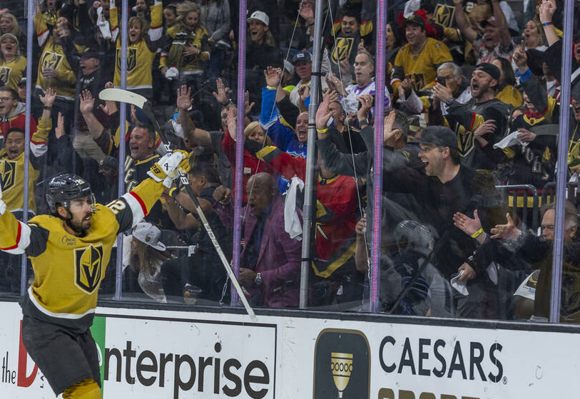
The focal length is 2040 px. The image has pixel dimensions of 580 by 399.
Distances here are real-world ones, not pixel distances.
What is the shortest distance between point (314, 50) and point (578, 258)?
2.40 metres

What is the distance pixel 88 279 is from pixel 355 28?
170 cm

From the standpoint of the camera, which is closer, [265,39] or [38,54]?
[265,39]

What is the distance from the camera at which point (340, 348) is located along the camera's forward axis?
906 cm

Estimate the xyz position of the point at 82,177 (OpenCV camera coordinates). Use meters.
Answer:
(-1.22, -0.13, 11.94)

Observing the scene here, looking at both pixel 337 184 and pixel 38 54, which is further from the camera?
pixel 38 54

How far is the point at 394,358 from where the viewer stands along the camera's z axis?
860 cm

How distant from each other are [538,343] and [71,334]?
2.68 meters

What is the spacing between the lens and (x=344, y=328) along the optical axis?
29.7 feet

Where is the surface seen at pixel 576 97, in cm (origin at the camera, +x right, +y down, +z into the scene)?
(110, -39, 782)

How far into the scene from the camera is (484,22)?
8.67 m

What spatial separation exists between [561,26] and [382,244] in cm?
149

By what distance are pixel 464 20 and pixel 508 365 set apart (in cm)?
173

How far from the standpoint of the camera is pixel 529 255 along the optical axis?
26.2ft

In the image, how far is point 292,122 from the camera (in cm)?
990

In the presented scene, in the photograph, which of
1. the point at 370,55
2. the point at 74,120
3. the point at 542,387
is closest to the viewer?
the point at 542,387

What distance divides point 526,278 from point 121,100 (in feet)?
10.2

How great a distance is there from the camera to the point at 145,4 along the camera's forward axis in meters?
11.4

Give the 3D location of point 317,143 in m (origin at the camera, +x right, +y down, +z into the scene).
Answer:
(0.13, -0.26, 9.61)

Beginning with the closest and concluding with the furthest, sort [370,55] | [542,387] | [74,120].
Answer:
[542,387] < [370,55] < [74,120]

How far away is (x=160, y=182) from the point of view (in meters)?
10.0

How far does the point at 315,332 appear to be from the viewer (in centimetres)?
931
